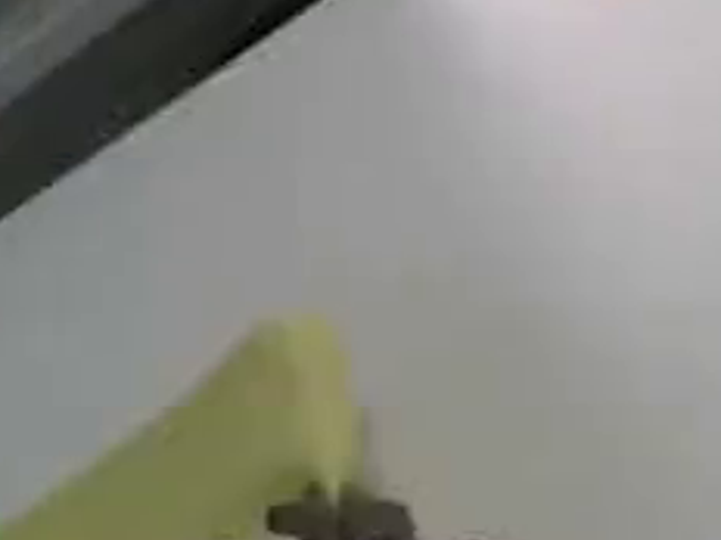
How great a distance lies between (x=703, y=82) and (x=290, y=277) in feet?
0.50

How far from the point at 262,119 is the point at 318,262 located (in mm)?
119

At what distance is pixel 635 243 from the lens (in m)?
0.29

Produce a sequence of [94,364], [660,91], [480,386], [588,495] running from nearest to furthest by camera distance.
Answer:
1. [588,495]
2. [480,386]
3. [660,91]
4. [94,364]

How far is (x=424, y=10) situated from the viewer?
44.9 cm

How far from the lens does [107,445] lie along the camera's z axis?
0.36 metres

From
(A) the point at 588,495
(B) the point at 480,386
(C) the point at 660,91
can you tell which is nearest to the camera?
(A) the point at 588,495

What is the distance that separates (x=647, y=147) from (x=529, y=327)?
6.9cm

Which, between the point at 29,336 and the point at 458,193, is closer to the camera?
the point at 458,193

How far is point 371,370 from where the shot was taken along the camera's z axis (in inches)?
12.47

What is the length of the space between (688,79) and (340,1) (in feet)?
0.72

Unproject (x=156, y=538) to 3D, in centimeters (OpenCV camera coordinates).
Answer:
(-6.4, 8.4, 31.8)

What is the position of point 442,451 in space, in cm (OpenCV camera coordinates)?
(2.2, 5.0, 28.0)

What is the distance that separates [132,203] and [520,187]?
216 mm

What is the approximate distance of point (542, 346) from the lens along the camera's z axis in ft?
0.94

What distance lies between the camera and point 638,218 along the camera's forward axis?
0.30 m

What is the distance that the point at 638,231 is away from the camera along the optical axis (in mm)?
295

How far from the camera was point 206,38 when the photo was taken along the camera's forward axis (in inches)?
53.57

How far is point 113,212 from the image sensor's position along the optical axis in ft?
1.59

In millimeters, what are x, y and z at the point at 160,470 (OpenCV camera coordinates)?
(-67, 67, 338)

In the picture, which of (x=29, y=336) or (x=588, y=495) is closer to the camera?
(x=588, y=495)

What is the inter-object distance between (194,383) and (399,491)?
11.0 centimetres
